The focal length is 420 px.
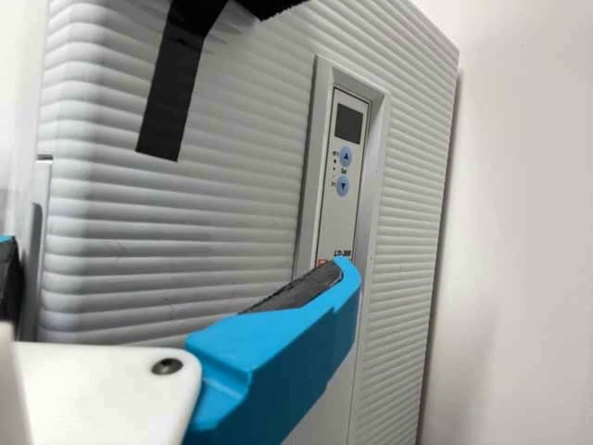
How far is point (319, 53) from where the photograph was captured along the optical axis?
0.172m

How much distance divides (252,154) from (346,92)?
0.058 meters

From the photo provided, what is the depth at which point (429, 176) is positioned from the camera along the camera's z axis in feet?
0.760

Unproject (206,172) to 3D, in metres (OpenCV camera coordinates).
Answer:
(-0.031, -0.017, 0.145)

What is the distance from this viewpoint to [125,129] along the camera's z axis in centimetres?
12.7

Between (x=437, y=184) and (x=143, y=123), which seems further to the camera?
(x=437, y=184)

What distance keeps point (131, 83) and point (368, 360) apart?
16.2cm

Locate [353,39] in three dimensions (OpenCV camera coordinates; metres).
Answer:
(0.025, -0.080, 0.183)

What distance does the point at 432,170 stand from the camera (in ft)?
0.763

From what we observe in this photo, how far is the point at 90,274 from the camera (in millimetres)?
125

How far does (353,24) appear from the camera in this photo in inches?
7.19

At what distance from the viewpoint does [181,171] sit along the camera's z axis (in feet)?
0.457

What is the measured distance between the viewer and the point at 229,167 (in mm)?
150

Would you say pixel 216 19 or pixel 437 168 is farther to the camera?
pixel 437 168

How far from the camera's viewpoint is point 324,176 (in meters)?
0.182

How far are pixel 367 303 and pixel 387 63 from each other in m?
0.115

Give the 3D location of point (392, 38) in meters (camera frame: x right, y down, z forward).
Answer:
(0.046, -0.087, 0.199)

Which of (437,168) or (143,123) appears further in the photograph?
(437,168)

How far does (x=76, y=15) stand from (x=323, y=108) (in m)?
0.094

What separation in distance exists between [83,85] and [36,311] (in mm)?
66

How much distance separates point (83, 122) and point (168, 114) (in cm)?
2.5
